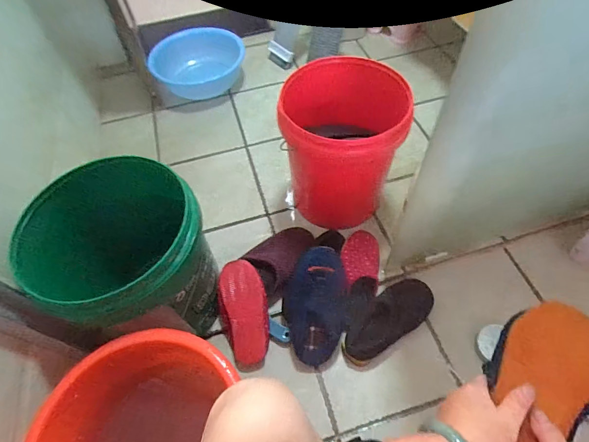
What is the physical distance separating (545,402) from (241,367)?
61.9cm

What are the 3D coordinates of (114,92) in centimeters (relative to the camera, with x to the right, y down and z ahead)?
(-82.3, -59.1, 158.7)

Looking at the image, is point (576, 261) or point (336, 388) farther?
point (576, 261)

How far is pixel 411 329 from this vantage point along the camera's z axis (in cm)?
84.0

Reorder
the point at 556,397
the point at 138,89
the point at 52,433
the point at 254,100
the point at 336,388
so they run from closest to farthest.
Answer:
the point at 556,397, the point at 52,433, the point at 336,388, the point at 254,100, the point at 138,89

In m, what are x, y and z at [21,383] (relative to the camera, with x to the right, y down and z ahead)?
(-0.463, 0.276, 0.585)

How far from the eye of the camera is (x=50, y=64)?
3.316ft

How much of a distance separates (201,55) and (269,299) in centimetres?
106.5

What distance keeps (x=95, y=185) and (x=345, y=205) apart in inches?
22.99

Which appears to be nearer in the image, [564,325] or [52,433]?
[564,325]

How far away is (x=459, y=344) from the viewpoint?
2.646 ft

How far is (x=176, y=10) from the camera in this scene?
5.371 feet

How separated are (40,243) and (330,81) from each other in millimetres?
673

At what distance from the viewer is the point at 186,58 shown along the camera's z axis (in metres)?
1.386

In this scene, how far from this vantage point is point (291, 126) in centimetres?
76.5

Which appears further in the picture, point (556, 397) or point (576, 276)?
point (576, 276)

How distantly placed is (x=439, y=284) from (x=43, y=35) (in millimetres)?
1304

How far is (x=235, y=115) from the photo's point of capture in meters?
1.289

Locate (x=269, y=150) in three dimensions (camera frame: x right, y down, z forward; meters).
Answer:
(-0.083, -0.239, 1.171)

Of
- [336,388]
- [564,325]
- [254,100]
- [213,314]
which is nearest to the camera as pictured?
[564,325]

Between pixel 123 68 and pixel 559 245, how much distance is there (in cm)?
179.9

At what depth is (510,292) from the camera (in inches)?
31.74

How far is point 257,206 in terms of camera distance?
3.460ft
